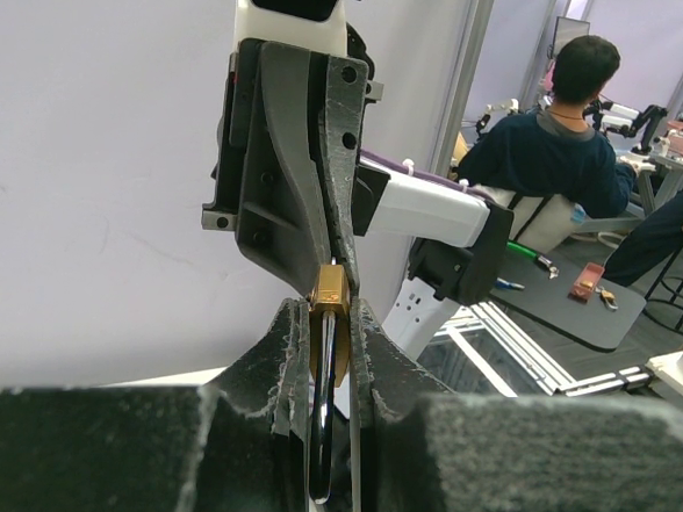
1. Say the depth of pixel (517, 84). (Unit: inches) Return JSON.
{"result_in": 105.2}
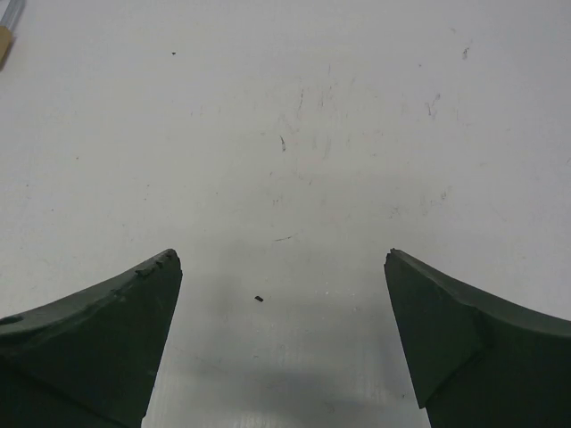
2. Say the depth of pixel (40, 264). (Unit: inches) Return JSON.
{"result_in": 8.4}
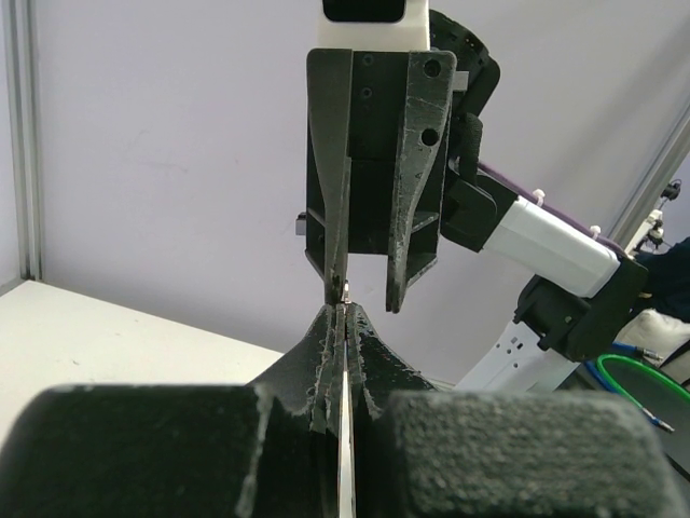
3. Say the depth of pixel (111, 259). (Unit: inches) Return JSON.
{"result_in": 32.6}
